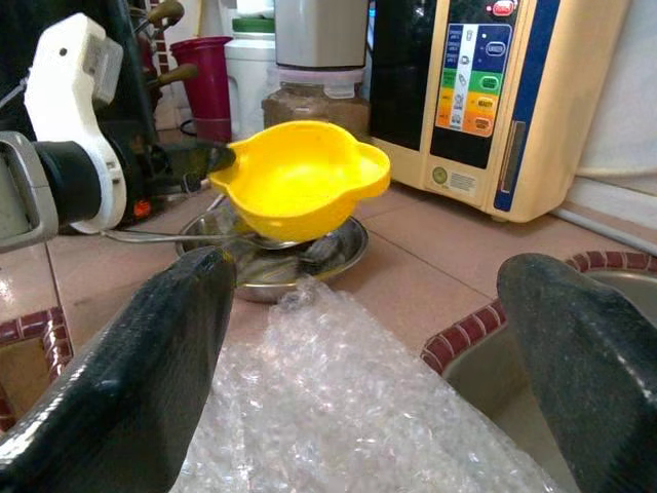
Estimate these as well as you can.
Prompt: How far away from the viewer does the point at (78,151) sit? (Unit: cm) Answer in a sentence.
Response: The distance between the lens and the point at (78,151) is 22.5 centimetres.

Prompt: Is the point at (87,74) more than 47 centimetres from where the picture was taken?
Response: No

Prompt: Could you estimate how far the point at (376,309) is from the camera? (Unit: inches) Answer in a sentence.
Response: The range from the camera to the point at (376,309) is 12.5 inches.

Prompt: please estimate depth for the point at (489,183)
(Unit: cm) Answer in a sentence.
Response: The estimated depth of the point at (489,183) from the camera is 41.5 centimetres.

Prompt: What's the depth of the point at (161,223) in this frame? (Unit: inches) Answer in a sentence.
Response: The point at (161,223) appears at a camera distance of 17.4 inches.

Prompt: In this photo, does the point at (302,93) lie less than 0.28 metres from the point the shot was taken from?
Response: No

